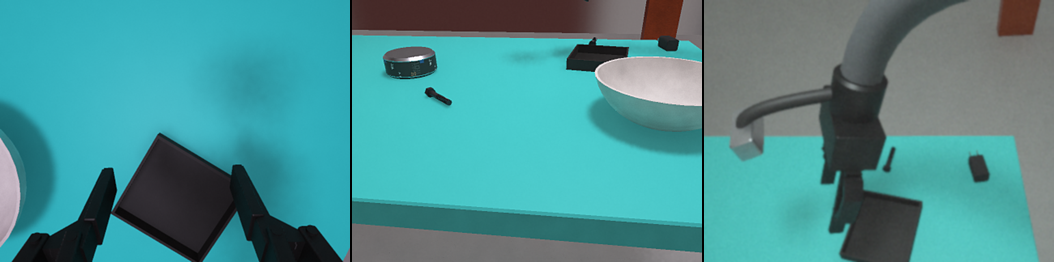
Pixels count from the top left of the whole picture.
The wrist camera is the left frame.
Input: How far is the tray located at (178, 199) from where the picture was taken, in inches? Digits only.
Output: 10.2
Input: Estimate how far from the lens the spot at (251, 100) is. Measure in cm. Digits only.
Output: 24.6
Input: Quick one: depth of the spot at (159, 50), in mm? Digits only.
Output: 245
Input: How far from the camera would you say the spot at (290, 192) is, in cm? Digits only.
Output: 25.5
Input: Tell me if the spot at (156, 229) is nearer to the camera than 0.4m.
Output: Yes.
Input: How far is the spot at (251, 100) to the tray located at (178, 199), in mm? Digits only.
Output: 136
